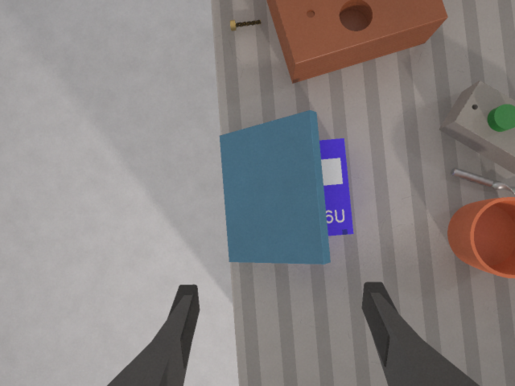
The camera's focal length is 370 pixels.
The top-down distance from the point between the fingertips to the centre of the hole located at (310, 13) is 23.9cm.
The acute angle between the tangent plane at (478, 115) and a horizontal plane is 0°.
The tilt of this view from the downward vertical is 4°.
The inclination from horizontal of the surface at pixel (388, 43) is 90°.
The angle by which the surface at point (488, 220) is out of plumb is 90°.
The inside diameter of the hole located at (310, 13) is 0.8cm.
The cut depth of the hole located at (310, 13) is 0.4cm.
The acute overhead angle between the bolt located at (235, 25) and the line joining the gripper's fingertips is 5°.
